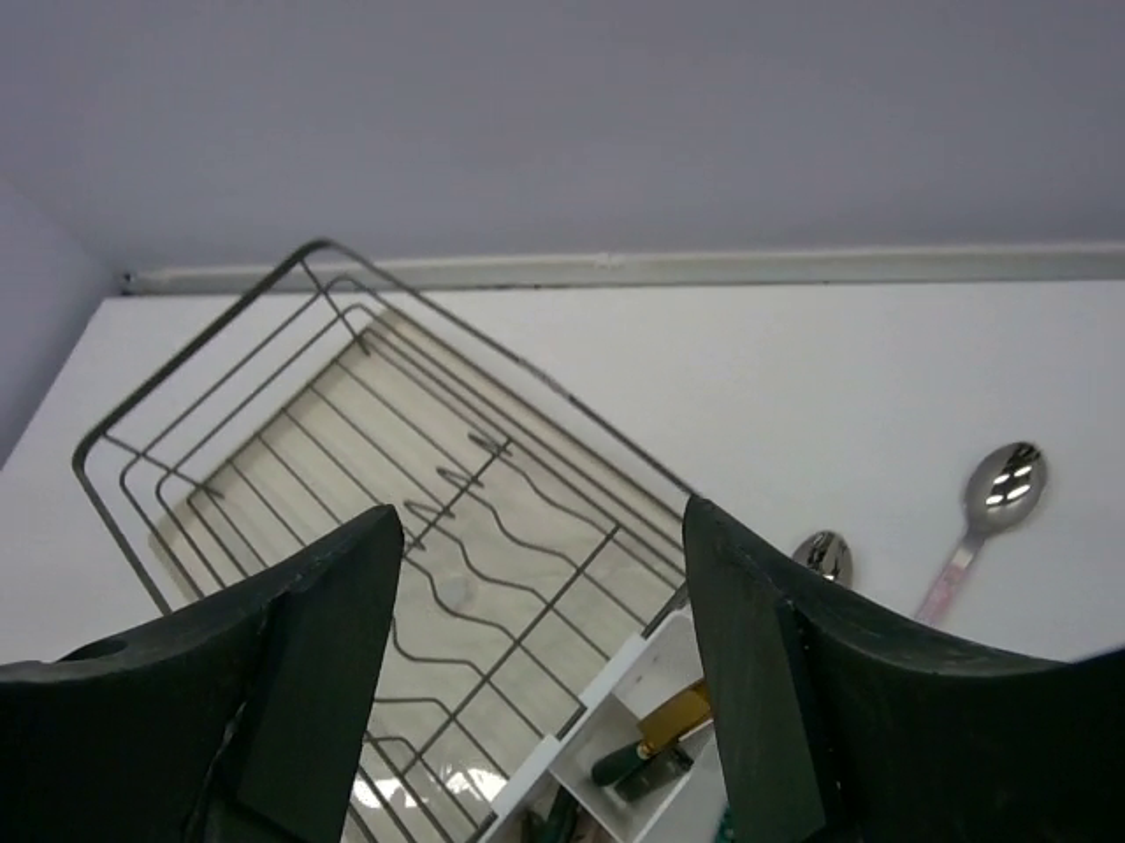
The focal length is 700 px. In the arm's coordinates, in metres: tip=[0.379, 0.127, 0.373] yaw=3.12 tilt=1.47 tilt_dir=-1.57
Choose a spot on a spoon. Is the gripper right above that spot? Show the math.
Spoon: at (827, 554)
Spot straight below the gripper: (667, 713)
Gap right in the image ≈ 0.098 m
Gap up in the image ≈ 0.112 m
Image right, in the arm's axes = (cos(yaw), sin(yaw)) = (cos(3.12), sin(3.12)) = (-1.000, 0.022)
Image up, in the arm's axes = (-sin(yaw), cos(yaw)) = (-0.022, -1.000)
Move = gap right × image right + gap up × image up = 0.098 × (-1.000, 0.022) + 0.112 × (-0.022, -1.000) = (-0.100, -0.110) m
Target = tip + move = (0.379, 0.127) + (-0.100, -0.110) = (0.279, 0.017) m
Distance to move = √((-0.100)² + (-0.110)²) = 0.149 m
Lined up (within 0.02 m)? 0.149 ≥ 0.02, so no
